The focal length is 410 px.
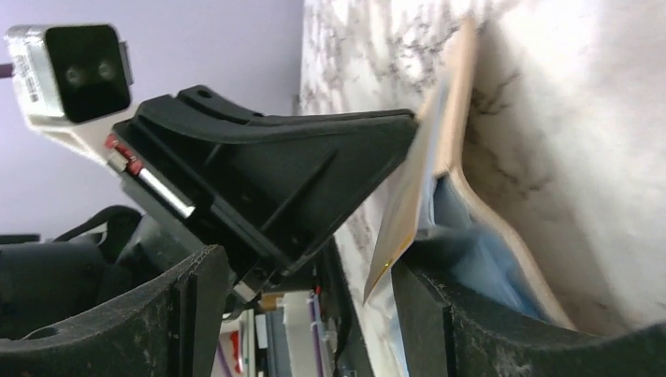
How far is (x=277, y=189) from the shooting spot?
0.18 m

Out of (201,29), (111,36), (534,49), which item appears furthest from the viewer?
(201,29)

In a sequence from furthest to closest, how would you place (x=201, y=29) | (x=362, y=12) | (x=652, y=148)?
(x=201, y=29) → (x=362, y=12) → (x=652, y=148)

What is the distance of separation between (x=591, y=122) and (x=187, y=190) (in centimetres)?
14.7

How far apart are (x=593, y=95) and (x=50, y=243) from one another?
23.3 cm

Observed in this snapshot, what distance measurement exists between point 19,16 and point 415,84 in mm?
540

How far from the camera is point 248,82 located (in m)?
0.59

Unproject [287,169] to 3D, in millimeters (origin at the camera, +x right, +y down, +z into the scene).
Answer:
(-20, -8, 178)

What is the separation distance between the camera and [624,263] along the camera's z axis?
8.5cm

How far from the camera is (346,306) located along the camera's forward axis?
1.102 ft

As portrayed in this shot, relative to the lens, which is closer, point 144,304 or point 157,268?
point 144,304

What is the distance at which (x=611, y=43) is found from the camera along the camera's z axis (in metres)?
0.09

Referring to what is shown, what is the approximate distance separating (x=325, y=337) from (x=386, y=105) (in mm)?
291

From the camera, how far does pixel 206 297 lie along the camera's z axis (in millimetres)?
119

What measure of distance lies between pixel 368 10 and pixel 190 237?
16.9 centimetres

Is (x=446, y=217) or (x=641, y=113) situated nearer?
(x=641, y=113)

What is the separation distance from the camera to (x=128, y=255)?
214 millimetres

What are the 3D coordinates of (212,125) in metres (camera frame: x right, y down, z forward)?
(-0.053, -0.028, 0.179)

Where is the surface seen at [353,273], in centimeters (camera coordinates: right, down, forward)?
(1.5, 6.6, 31.1)

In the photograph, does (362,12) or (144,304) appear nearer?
(144,304)

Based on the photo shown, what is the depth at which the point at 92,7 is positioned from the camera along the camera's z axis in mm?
495

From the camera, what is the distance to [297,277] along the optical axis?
1.286 feet

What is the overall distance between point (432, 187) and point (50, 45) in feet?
0.54
